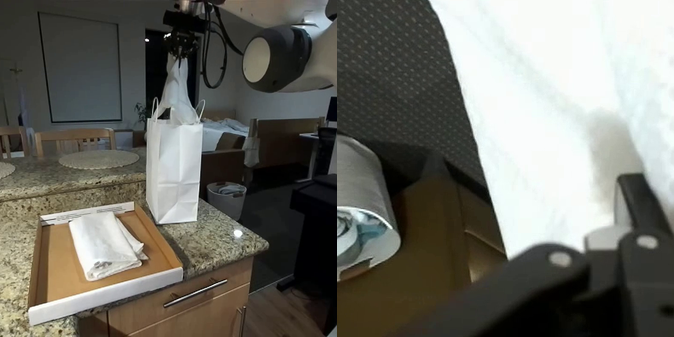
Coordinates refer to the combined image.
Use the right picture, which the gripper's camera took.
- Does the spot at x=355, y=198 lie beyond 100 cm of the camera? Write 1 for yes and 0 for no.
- 1
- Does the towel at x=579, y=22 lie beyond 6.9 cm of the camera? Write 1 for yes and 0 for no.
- 1
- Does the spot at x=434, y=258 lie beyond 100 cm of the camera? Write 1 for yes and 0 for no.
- 1
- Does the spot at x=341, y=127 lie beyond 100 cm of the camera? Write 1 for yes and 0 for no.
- 1
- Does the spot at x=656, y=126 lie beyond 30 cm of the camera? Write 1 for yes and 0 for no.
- 0
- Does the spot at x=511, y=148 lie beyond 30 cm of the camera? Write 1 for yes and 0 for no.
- 0
